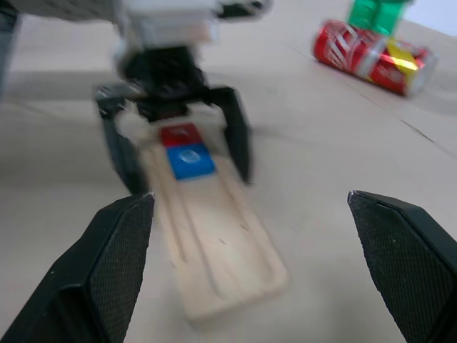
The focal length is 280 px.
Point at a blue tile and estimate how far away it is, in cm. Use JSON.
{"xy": [191, 161], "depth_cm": 21.1}
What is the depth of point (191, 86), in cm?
19.2
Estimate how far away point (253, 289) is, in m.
0.15
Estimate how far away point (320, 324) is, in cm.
12.9
